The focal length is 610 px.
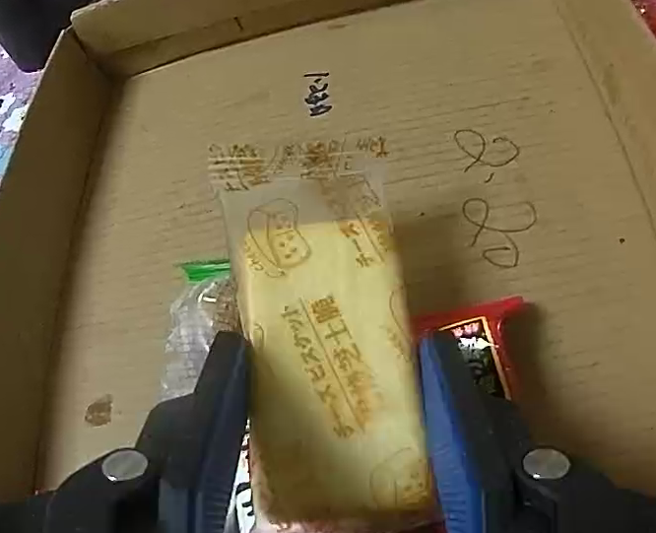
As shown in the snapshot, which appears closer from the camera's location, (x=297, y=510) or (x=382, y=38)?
(x=297, y=510)

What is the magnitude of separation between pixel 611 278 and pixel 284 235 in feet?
0.29

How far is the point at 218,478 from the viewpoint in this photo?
0.09 metres

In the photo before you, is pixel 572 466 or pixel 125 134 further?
pixel 125 134

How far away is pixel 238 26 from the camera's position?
236 mm

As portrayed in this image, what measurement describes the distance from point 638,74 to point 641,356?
79mm

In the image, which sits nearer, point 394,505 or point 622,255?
point 394,505

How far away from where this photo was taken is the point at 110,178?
22.6 centimetres

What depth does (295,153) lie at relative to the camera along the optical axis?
0.14 m

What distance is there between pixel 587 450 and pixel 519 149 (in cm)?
9.3

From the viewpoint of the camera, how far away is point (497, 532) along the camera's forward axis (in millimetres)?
72

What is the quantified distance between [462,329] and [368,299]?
0.03m

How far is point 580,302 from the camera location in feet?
0.49

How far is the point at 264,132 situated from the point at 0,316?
112 millimetres

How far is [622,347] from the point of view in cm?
14.1

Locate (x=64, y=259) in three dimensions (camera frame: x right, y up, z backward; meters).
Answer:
(-0.098, 0.001, -0.210)

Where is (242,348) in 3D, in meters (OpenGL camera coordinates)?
(-0.016, -0.016, -0.116)

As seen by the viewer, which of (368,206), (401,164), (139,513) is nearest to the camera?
(139,513)

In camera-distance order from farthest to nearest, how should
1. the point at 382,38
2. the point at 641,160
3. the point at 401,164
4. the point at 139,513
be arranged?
the point at 382,38, the point at 401,164, the point at 641,160, the point at 139,513

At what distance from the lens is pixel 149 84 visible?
247 millimetres

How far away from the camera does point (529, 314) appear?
0.502ft

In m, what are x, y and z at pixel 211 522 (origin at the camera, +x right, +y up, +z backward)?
(-0.017, -0.037, -0.081)

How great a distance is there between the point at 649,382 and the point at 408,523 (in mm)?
71
